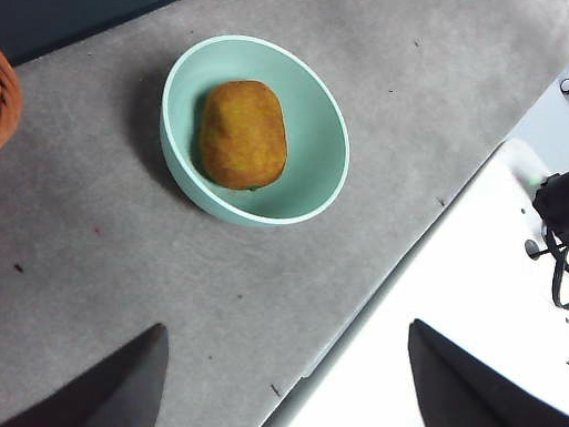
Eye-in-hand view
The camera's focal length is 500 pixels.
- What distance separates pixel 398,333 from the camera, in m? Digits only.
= 0.363
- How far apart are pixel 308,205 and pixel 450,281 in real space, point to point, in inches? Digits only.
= 6.4
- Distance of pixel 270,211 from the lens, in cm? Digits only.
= 32.1
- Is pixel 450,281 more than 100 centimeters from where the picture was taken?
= no
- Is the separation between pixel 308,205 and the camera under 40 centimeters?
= yes
